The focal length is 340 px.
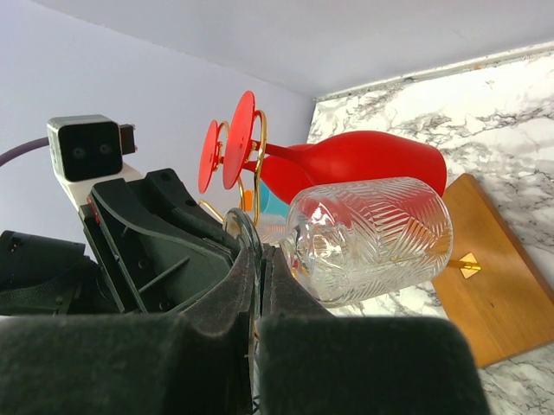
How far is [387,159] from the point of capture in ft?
0.891

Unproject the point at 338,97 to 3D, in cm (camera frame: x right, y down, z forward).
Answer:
(14.0, -26.8, 80.4)

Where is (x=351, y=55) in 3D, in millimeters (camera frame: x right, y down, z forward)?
(129, -279, 611)

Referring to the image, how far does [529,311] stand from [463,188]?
0.543 feet

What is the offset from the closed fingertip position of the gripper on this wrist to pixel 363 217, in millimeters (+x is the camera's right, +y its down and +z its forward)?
(48, -16, 20)

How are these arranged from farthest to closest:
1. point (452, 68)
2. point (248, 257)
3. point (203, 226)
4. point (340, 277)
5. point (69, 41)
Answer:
point (69, 41)
point (452, 68)
point (203, 226)
point (340, 277)
point (248, 257)

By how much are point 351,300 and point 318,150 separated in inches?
5.78

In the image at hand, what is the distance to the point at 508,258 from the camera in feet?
1.253

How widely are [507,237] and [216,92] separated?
2.297 ft

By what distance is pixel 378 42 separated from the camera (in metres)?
0.536

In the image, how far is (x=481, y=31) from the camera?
432 millimetres

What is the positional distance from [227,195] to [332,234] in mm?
753

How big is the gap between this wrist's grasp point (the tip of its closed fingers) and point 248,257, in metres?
0.022

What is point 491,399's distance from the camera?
39.0 centimetres

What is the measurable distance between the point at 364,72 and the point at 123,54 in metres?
0.527

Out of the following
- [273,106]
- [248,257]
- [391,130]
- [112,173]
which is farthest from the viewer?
[273,106]

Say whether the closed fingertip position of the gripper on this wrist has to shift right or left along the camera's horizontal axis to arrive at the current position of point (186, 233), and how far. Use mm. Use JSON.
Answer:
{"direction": "left", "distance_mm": 48}

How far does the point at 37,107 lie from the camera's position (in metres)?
0.702

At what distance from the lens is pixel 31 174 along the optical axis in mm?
717

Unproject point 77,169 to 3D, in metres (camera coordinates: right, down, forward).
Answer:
(-0.142, -0.028, 0.236)

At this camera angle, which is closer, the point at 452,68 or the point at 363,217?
the point at 363,217

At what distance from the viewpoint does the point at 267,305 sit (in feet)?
0.273

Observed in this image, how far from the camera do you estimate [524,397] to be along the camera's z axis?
1.187ft

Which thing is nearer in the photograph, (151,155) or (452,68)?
(452,68)

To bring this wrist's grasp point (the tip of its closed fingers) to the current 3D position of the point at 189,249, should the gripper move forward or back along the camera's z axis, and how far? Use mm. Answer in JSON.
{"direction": "forward", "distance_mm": 40}
